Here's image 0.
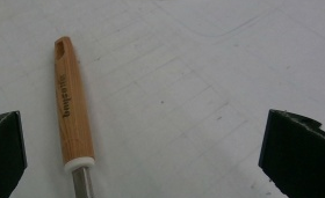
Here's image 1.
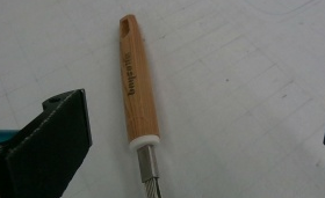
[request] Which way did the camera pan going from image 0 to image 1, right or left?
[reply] left
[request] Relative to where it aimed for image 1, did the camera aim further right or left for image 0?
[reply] right
